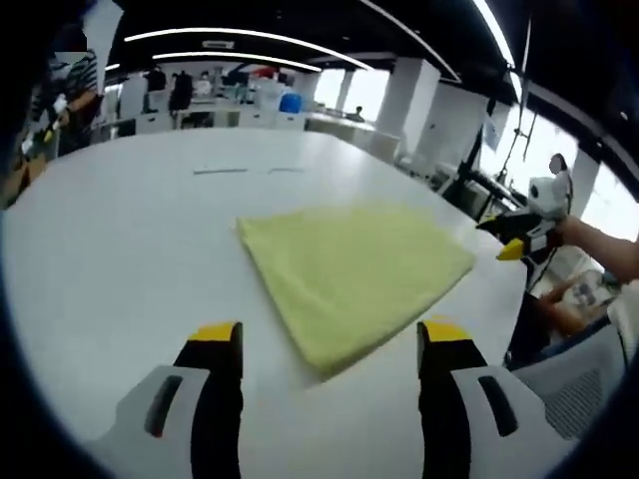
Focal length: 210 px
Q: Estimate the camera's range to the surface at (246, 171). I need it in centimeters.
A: Depth: 43.7 centimeters.
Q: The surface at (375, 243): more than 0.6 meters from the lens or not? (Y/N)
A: N.
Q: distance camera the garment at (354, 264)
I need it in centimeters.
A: Approximately 26.9 centimeters.
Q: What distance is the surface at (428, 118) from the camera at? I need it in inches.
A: It's 150.3 inches away.
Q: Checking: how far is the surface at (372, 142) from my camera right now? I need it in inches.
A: 119.4 inches, roughly.
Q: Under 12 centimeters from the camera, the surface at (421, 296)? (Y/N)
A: N.
